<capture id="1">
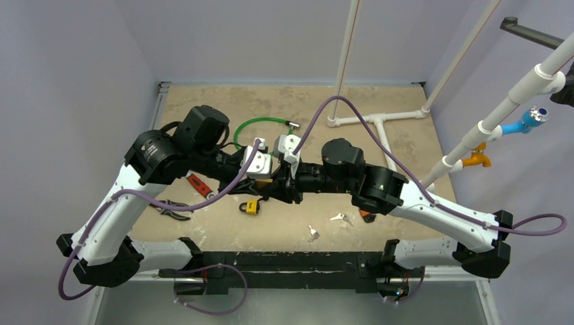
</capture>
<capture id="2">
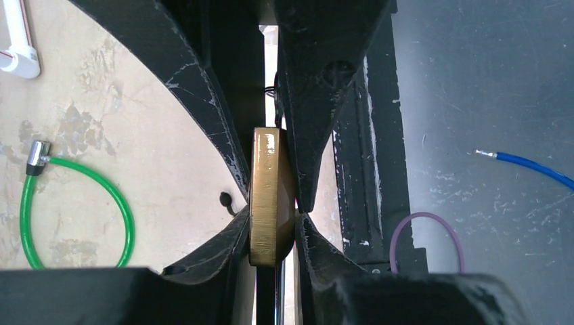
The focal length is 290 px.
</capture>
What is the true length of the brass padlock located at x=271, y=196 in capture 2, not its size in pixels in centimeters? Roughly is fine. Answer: 4 cm
